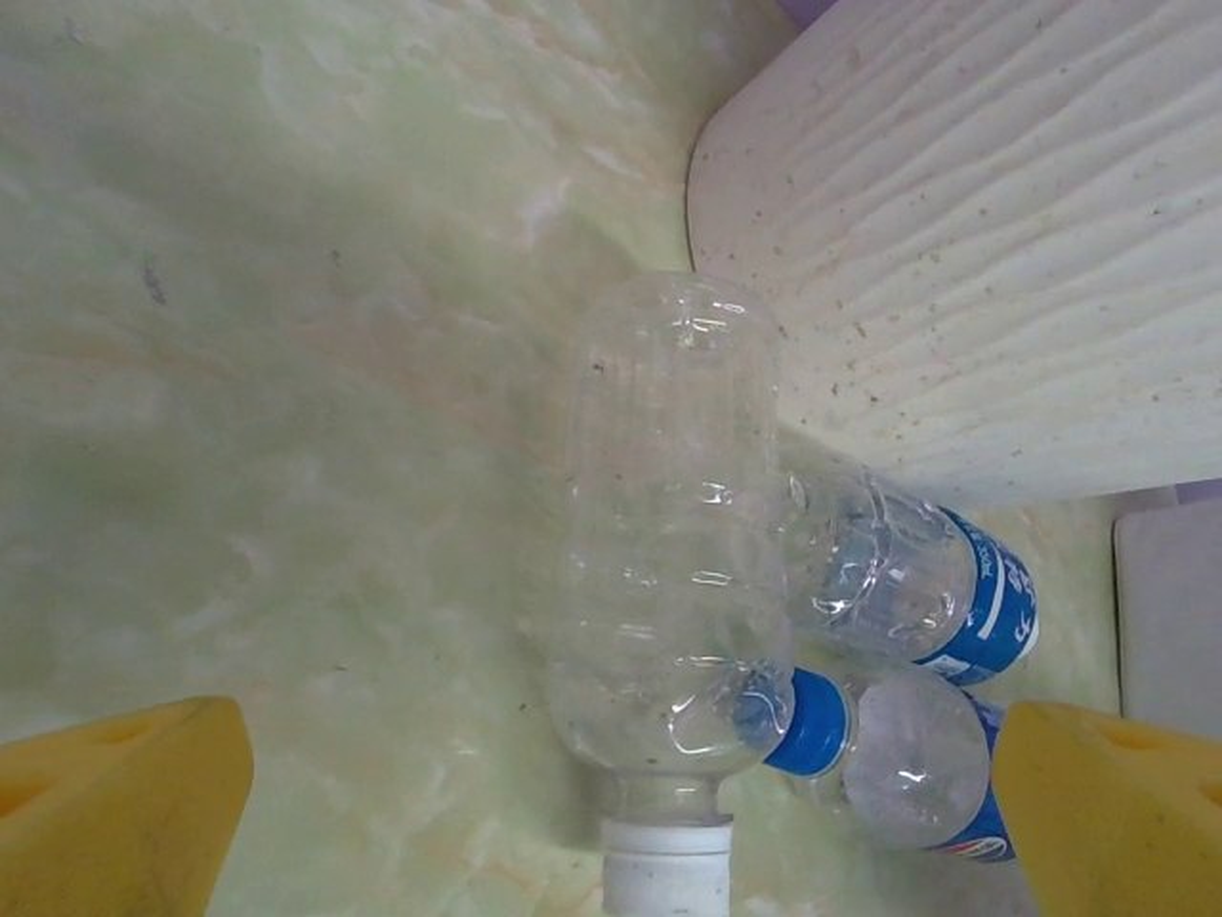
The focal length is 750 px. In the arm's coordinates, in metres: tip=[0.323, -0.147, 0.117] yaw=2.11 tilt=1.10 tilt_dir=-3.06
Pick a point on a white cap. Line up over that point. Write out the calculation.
White cap: pixel (663, 870)
Where the gripper would land: (319, 726)
Offset right in the picture ≈ 0.067 m
Offset up in the picture ≈ -0.027 m
Picture right, in the arm's axes = (cos(yaw), sin(yaw)) = (cos(2.11), sin(2.11)) = (-0.513, 0.858)
Picture up, in the arm's axes = (-sin(yaw), cos(yaw)) = (-0.858, -0.513)
Move = offset right * picture right + offset up * picture up = 0.067 * (-0.513, 0.858) + (-0.027) * (-0.858, -0.513) = (-0.011, 0.071) m
Goal = tip + move = (0.323, -0.147) + (-0.011, 0.071) = (0.312, -0.076) m
Length of the move = sqrt((-0.011)^2 + 0.071^2) = 0.072 m
Lined up to begin with (within 0.02 m)? 0.072 >= 0.02, so no
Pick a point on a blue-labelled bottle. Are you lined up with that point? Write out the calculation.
Blue-labelled bottle: pixel (892, 574)
Where the gripper would land: (319, 726)
Offset right in the picture ≈ 0.143 m
Offset up in the picture ≈ 0.051 m
Picture right, in the arm's axes = (cos(yaw), sin(yaw)) = (cos(2.11), sin(2.11)) = (-0.513, 0.858)
Picture up, in the arm's axes = (-sin(yaw), cos(yaw)) = (-0.858, -0.513)
Move = offset right * picture right + offset up * picture up = 0.143 * (-0.513, 0.858) + 0.051 * (-0.858, -0.513) = (-0.117, 0.097) m
Goal = tip + move = (0.323, -0.147) + (-0.117, 0.097) = (0.206, -0.050) m
Length of the move = sqrt((-0.117)^2 + 0.097^2) = 0.152 m
Lined up (within 0.02 m)? 0.152 >= 0.02, so no
